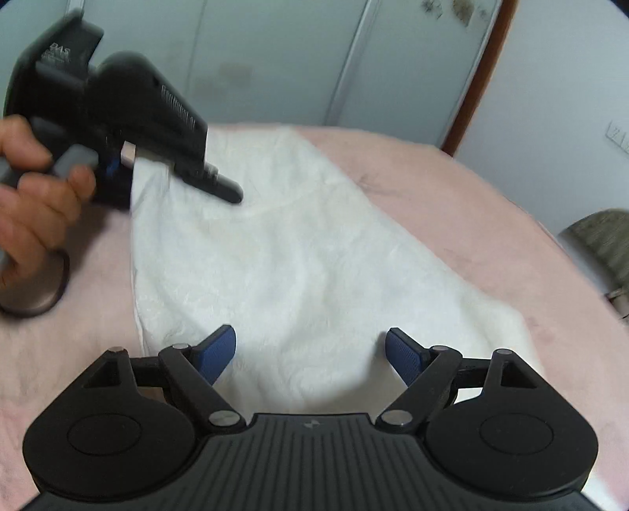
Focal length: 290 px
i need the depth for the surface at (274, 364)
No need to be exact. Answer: About 0.13 metres.
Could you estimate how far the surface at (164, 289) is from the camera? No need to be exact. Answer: Roughly 0.14 metres.
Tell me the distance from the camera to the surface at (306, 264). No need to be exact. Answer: Roughly 0.18 metres.
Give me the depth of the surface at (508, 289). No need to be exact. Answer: That's 0.29 metres.
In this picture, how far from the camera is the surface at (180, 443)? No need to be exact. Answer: 0.05 metres or so.
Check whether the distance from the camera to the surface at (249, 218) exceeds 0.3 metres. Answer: nope
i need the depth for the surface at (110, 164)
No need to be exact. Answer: 0.15 metres.
